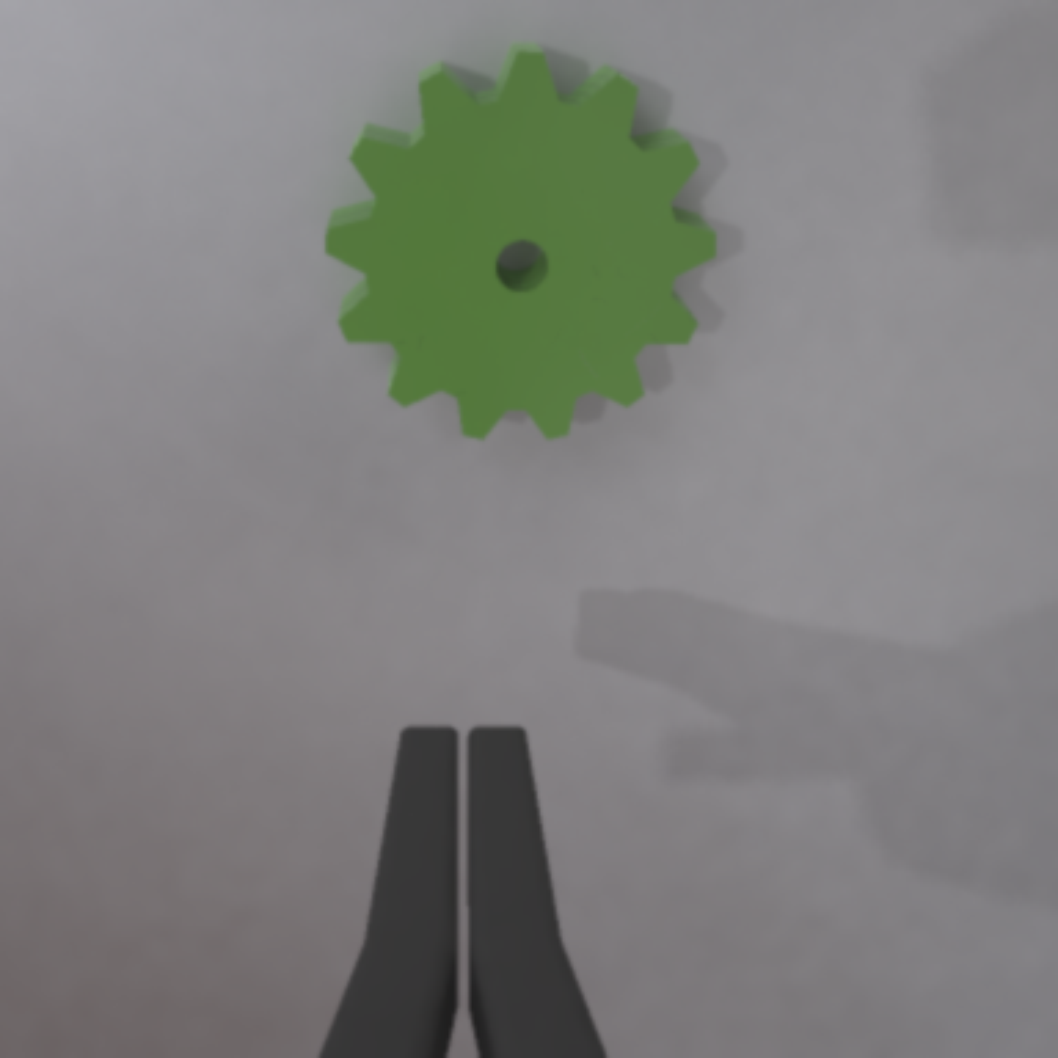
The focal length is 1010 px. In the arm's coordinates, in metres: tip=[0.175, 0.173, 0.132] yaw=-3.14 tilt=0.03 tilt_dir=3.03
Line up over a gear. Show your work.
Gear: pixel (494, 199)
Going straight down, the gripper lands at: (456, 575)
Offset right in the image ≈ 0.004 m
Offset up in the image ≈ 0.063 m
Image right, in the arm's axes = (cos(yaw), sin(yaw)) = (cos(-3.14), sin(-3.14)) = (-1.000, -0.002)
Image up, in the arm's axes = (-sin(yaw), cos(yaw)) = (0.002, -1.000)
Move = offset right × image right + offset up × image up = 0.004 × (-1.000, -0.002) + 0.063 × (0.002, -1.000) = (-0.004, -0.063) m
Goal = tip + move = (0.175, 0.173) + (-0.004, -0.063) = (0.171, 0.110) m
Length of the move = √((-0.004)² + (-0.063)²) = 0.063 m
Lined up before the move (within 0.02 m)? 0.063 ≥ 0.02, so no
